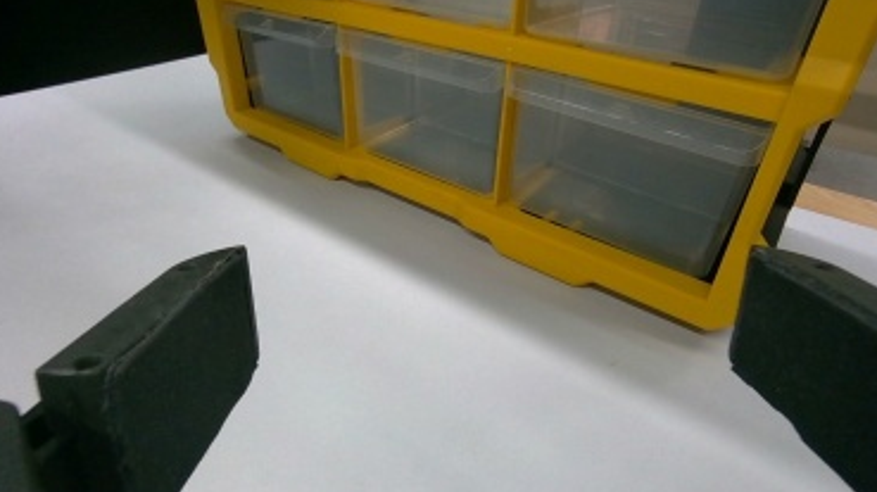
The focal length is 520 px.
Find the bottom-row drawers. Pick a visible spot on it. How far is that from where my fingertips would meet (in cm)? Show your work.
Where the fingertips would meet: at (489, 262), depth ≈ 11.2 cm
Bottom-row drawers: at (635, 167), depth ≈ 24.6 cm
Forward = object depth − fingertip depth = 24.6 − 11.2 = 13.4 cm
Right of the fingertips ≈ 8.0 cm
Down from the fingertips ≈ -3.7 cm
Straight-line distance = √(forward² + right² + down²) = √(13.4² + 8.0² + (-3.7)²) = 16.0 cm
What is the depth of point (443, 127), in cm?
30.7
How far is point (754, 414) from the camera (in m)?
0.21
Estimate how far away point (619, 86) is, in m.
0.22
